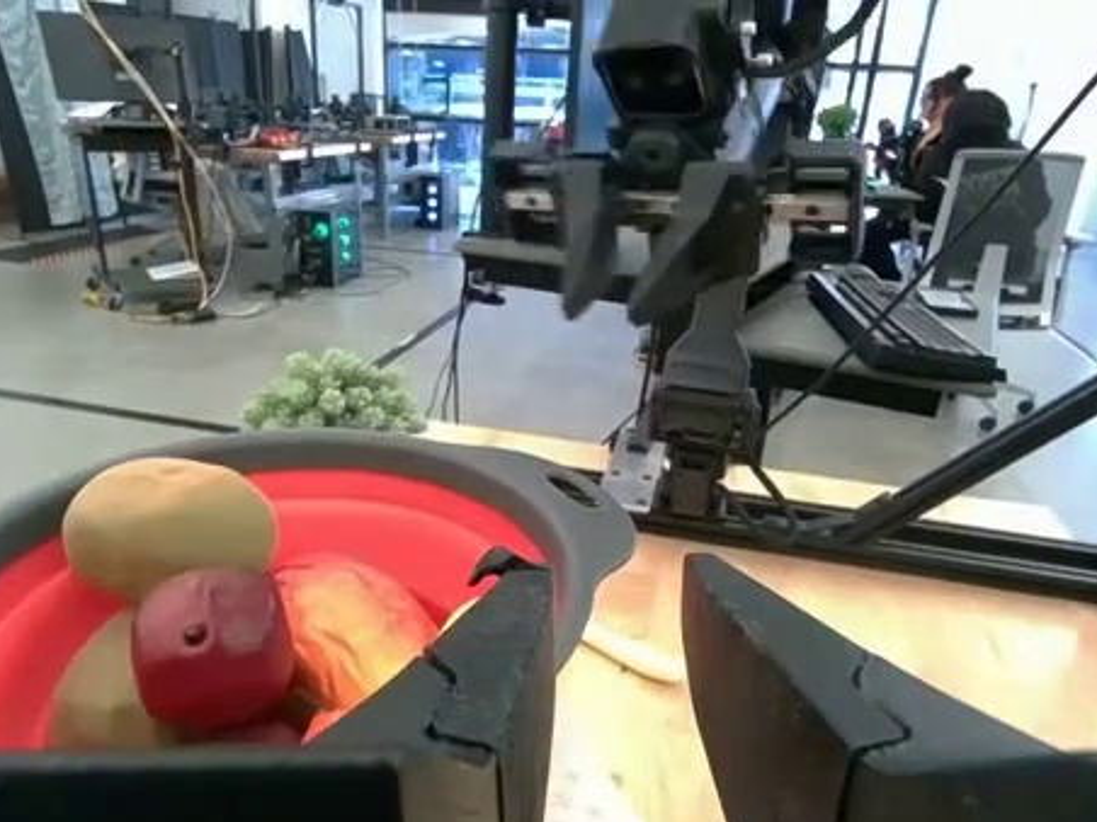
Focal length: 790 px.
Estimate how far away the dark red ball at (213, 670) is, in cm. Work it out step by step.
True size ≈ 4.3 cm
Endpoints: (194, 571), (225, 725)
Apparent size = √((225 - 194)² + (725 - 571)²) = 157 px
Depth = focal length · true size / apparent size = 790 · 4.3 / 157 = 21.6 cm
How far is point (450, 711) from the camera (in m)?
0.064
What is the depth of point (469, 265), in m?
1.251
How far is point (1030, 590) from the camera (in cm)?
65.1
